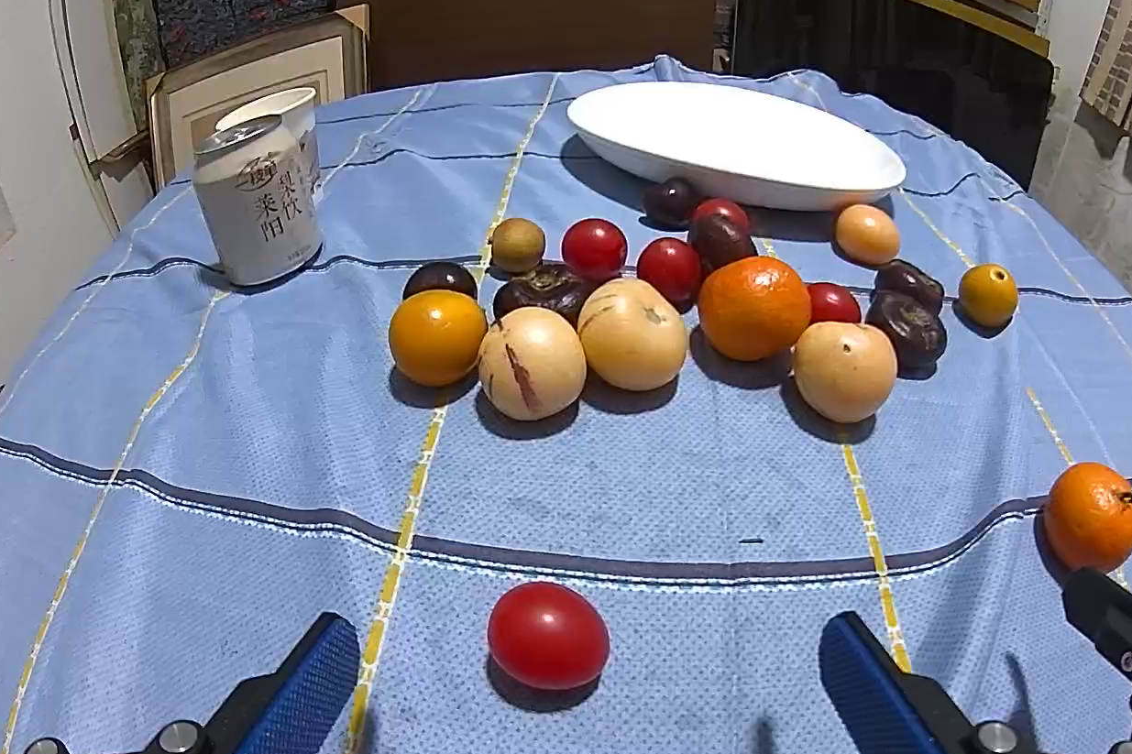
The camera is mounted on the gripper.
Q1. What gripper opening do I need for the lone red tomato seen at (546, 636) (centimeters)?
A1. 3.1 cm

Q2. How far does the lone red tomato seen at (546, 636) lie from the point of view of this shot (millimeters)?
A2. 130 mm

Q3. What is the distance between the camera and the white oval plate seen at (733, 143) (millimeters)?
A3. 399 mm

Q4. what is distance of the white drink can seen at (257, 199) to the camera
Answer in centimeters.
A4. 23.6 cm

